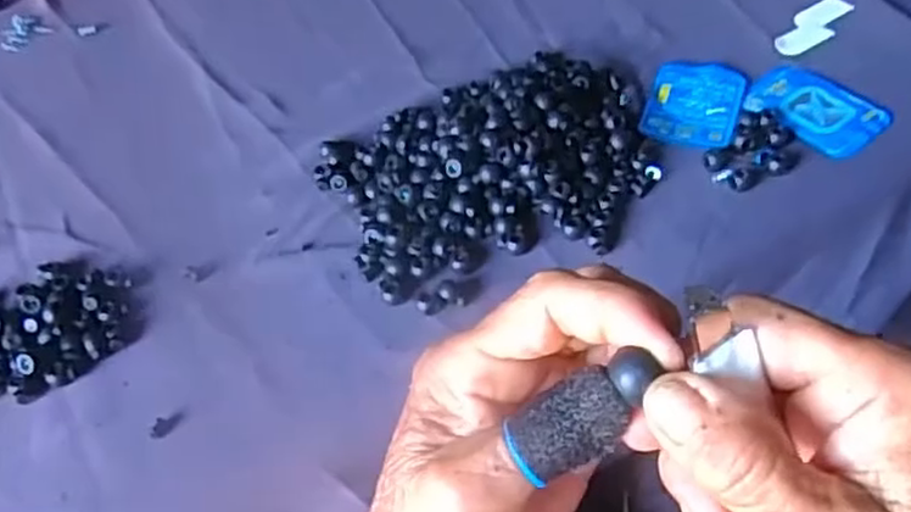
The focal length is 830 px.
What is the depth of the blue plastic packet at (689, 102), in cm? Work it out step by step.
Endpoints: (645, 106), (743, 105)
Actual size ≈ 7.3 cm
Size in pixels = √((743 - 645)² + (106 - 105)²) = 98 px
Distance = focal length × actual size / size in pixels = 830 × 7.3 / 98 = 61.8 cm
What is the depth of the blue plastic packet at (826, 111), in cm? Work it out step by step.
Endpoints: (756, 81), (872, 141)
Actual size ≈ 9.6 cm
Size in pixels = √((872 - 756)² + (141 - 81)²) = 131 px
Distance = focal length × actual size / size in pixels = 830 × 9.6 / 131 = 60.8 cm
